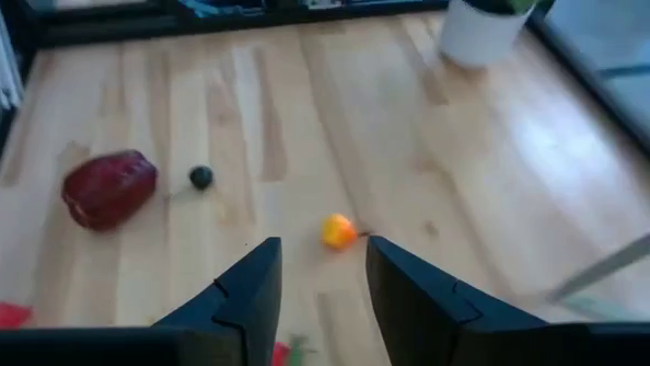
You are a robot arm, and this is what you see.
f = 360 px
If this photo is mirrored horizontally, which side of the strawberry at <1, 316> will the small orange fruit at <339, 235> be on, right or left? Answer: left
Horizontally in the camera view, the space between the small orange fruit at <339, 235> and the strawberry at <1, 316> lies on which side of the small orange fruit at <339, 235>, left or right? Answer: left
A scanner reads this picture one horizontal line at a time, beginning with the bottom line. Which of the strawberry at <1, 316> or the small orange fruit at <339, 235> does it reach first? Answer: the strawberry
